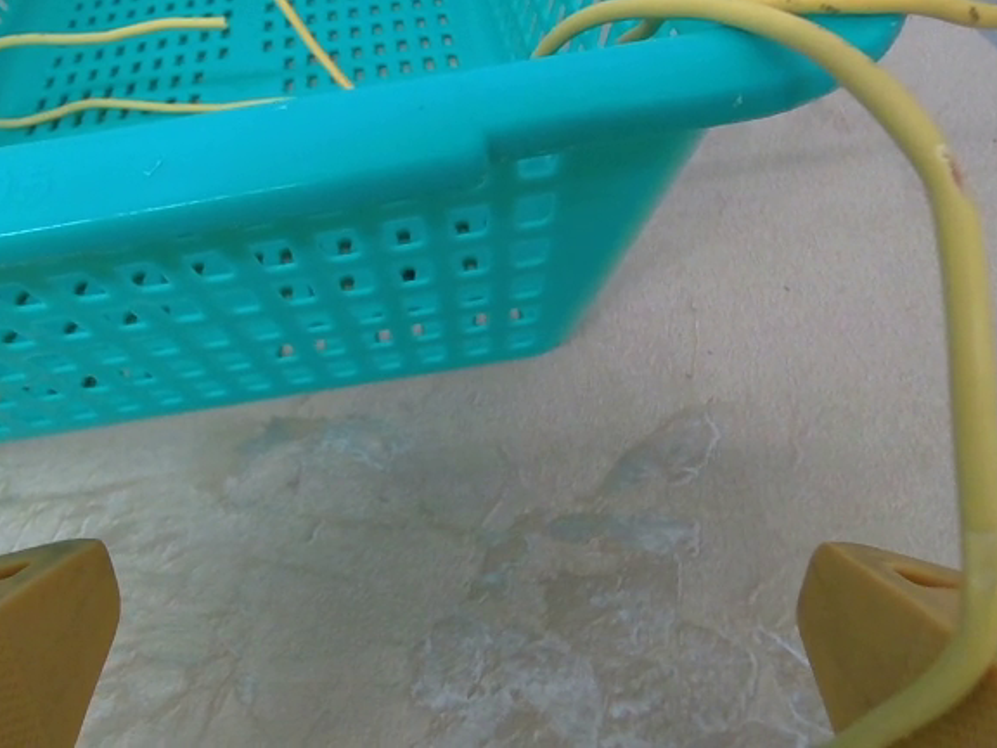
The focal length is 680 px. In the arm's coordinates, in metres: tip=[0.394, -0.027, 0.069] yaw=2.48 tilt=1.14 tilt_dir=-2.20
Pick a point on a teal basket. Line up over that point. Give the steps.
Teal basket: at (279, 241)
Going straight down, the gripper lands at: (476, 667)
Error right in the picture ≈ -0.026 m
Error up in the picture ≈ 0.043 m
Picture right, in the arm's axes = (cos(yaw), sin(yaw)) = (cos(2.48), sin(2.48)) = (-0.789, 0.614)
Picture up, in the arm's axes = (-sin(yaw), cos(yaw)) = (-0.614, -0.789)
Move = error right * picture right + error up * picture up = -0.026 * (-0.789, 0.614) + 0.043 * (-0.614, -0.789) = (-0.006, -0.050) m
Goal = tip + move = (0.394, -0.027) + (-0.006, -0.050) = (0.388, -0.077) m
Distance to move = sqrt((-0.006)^2 + (-0.050)^2) = 0.050 m
Lined up before moving (within 0.02 m)? 0.050 >= 0.02, so no
